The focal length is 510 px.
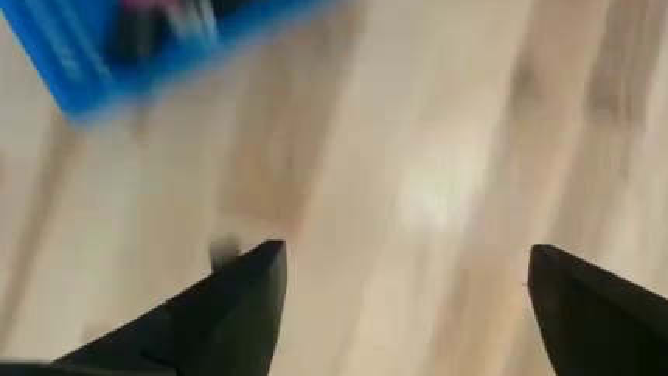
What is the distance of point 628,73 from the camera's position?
0.28 metres

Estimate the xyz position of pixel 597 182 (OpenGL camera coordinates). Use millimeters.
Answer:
(153, 3, -282)

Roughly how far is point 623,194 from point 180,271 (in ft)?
0.83

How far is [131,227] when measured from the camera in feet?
0.88

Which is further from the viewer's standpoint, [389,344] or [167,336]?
[389,344]

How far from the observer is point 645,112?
283 mm

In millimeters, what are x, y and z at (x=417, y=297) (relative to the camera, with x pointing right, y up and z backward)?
(46, -60, -277)

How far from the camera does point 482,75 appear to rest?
0.28m

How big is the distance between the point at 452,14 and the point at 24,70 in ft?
0.75

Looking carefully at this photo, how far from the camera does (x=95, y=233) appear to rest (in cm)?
26.7

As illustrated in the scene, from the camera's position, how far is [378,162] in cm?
27.5

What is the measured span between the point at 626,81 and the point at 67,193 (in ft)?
1.04

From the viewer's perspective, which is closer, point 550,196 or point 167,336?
point 167,336

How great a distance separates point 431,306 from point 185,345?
0.23 metres

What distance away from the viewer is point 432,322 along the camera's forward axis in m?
0.28

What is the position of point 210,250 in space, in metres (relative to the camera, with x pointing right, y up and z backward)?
(-0.065, -0.033, -0.271)

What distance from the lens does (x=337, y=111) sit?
0.27 metres

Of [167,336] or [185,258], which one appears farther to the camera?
[185,258]

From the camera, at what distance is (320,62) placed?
0.27 meters

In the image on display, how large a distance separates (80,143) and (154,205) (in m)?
0.05

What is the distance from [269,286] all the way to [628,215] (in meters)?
0.26
